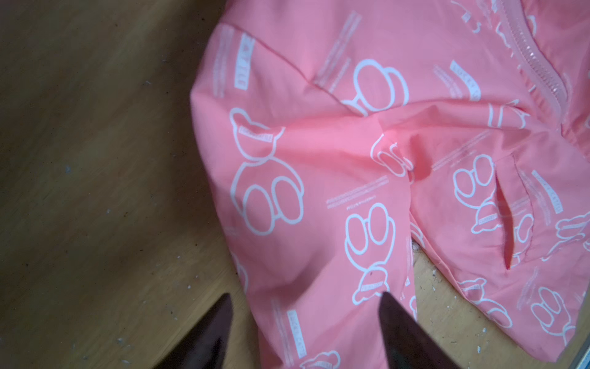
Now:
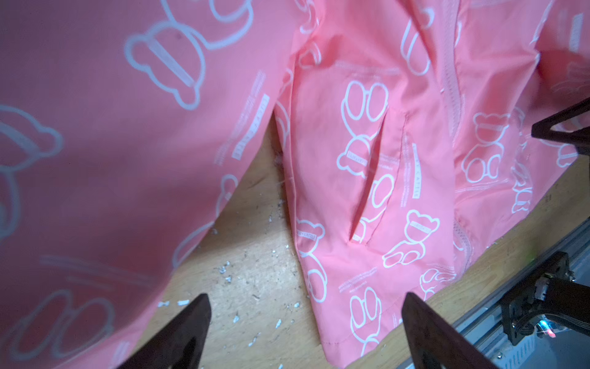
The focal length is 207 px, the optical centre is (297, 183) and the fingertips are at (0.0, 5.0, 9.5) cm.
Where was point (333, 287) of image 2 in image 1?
[513, 310]
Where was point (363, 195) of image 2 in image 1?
[506, 237]
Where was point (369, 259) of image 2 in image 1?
[530, 267]
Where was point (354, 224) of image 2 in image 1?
[507, 258]
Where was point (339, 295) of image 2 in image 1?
[520, 312]
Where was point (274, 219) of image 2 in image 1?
[436, 286]
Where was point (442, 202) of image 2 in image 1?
[586, 194]
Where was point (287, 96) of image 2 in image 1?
[409, 214]
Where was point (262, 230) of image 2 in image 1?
[432, 299]
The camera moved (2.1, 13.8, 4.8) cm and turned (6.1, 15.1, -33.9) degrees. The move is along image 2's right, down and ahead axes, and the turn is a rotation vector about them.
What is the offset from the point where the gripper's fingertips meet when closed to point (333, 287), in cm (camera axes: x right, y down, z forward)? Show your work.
Match in image 1: (513, 310)
Lens distortion: small
Corrected for the turn = (513, 310) rotated by (-6.1, -15.1, 33.9) degrees = (341, 398)
Parallax in y = 398 - 287 = 111 px
Pixels from centre = 398 - 183 = 215 px
Depth = (focal length × move down - pixels from centre × move ahead) / parallax = (207 × 13.8 - 215 × 4.8) / 111 = (2856.6 - 1032) / 111 = 1824.6 / 111 = 16.4 cm
Right of the camera ≈ 2.9 cm
Down from the camera ≈ 7.7 cm
From the fingertips = (right, down, depth) - fingertips = (2.9, 7.7, 16.4) - (0.0, 5.0, 9.5) = (2.9, 2.7, 6.9) cm
Between the fingers? no
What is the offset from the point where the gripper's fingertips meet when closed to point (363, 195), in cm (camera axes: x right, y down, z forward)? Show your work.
Match in image 1: (506, 237)
Lens distortion: small
Corrected for the turn = (506, 237) rotated by (-6.1, -15.1, 33.9) degrees = (368, 331)
Parallax in y = 331 - 195 = 136 px
Pixels from centre = 331 - 183 = 148 px
Depth = (focal length × move down - pixels from centre × move ahead) / parallax = (207 × 13.8 - 148 × 4.8) / 136 = (2856.6 - 710.4) / 136 = 2146.2 / 136 = 15.8 cm
Right of the camera = (x - centre x) × depth / focal length = (363 - 297) × 15.8 / 207 = 5.0 cm
Down from the camera = (y - centre y) × depth / focal length = (195 - 183) × 15.8 / 207 = 0.9 cm
From the fingertips = (right, down, depth) - fingertips = (5.0, 0.9, 15.8) - (0.0, 5.0, 9.5) = (5.0, -4.1, 6.3) cm
Between the fingers? no
